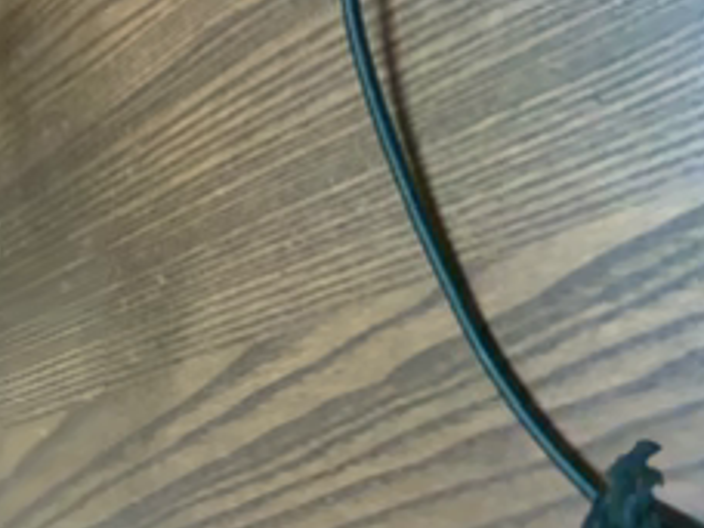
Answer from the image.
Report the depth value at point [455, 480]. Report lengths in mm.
Around 275 millimeters
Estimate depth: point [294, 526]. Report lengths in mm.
Around 312 millimeters
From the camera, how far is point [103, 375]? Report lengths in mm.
Around 358 millimeters
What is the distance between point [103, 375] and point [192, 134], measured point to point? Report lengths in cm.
Around 10.2 centimeters
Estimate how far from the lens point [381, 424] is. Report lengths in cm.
Around 28.6 centimeters
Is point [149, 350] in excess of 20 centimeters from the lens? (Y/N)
Y
